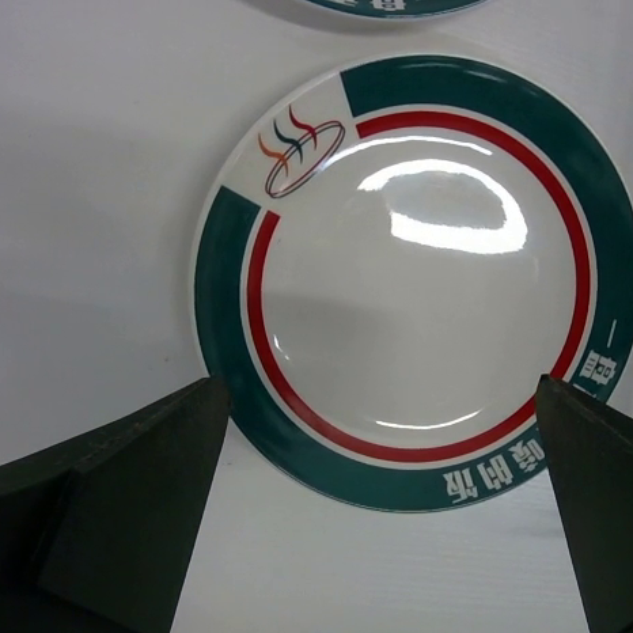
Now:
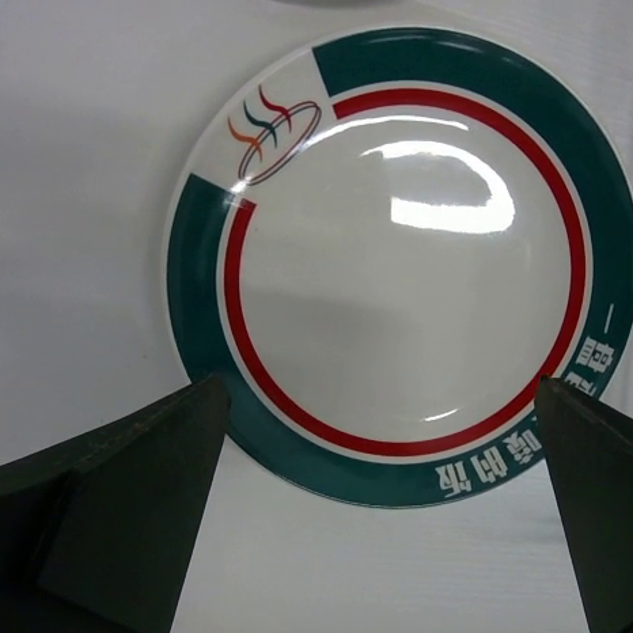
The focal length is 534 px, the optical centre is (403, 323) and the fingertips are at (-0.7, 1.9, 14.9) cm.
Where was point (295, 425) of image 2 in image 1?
[309, 429]
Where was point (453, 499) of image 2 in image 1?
[459, 504]
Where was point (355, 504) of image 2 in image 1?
[364, 507]
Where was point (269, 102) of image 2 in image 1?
[297, 121]
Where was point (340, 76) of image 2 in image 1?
[364, 99]
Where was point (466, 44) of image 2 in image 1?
[484, 72]
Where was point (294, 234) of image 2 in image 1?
[314, 245]
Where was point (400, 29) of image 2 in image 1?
[421, 56]
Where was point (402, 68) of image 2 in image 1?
[422, 92]
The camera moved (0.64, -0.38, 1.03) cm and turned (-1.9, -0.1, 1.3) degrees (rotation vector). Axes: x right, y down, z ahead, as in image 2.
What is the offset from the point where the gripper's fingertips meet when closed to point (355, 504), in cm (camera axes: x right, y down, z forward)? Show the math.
In image 1: (364, 507)
Lens distortion: small
With the camera's turn undone = (364, 507) rotated by (1.9, 0.1, -1.3) degrees = (369, 488)
Parallax in y = 488 - 504 = -16 px
Pixels from centre = 488 - 323 = 165 px
Depth = (focal length * move down - pixels from centre * move ahead) / parallax = (534 * (-0.38) - 165 * 1.03) / (-16) = (-202.92 - 169.95) / (-16) = -372.87 / (-16) = 23.3 cm
Right of the camera = (x - centre x) * depth / focal length = (355 - 403) * 23.3 / 534 = -2.1 cm
Down from the camera = (y - centre y) * depth / focal length = (504 - 323) * 23.3 / 534 = 7.9 cm
From the fingertips = (right, down, depth) - fingertips = (-2.1, 7.9, 23.3) - (-0.7, 1.9, 14.9) = (-1.4, 6.0, 8.4) cm
Between the fingers? no
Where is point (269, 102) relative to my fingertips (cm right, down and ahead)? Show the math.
In image 1: (297, 121)
Lens distortion: small
With the camera's turn undone = (297, 121) rotated by (1.9, 0.1, -1.3) degrees = (292, 103)
Parallax in x = 292 - 269 = 23 px
Pixels from centre = 292 - 403 = -111 px
Depth = (focal length * move right - pixels from centre * move ahead) / parallax = (534 * 0.64 - (-111) * 1.03) / 23 = (341.76 - (-114.33)) / 23 = 456.09 / 23 = 19.8 cm
Right of the camera = (x - centre x) * depth / focal length = (269 - 403) * 19.8 / 534 = -5.0 cm
Down from the camera = (y - centre y) * depth / focal length = (102 - 323) * 19.8 / 534 = -8.2 cm
From the fingertips = (right, down, depth) - fingertips = (-5.0, -8.2, 19.8) - (-0.7, 1.9, 14.9) = (-4.3, -10.1, 4.9) cm
Between the fingers? no
